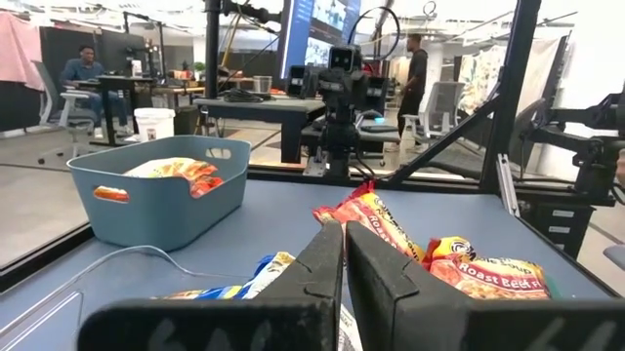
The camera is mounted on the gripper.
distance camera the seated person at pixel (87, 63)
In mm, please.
3845
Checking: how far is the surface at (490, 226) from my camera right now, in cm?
58.3
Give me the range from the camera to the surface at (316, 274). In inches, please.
2.6
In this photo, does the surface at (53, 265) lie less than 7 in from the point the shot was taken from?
Nope
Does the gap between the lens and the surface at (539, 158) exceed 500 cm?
Nope
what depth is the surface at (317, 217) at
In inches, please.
12.6
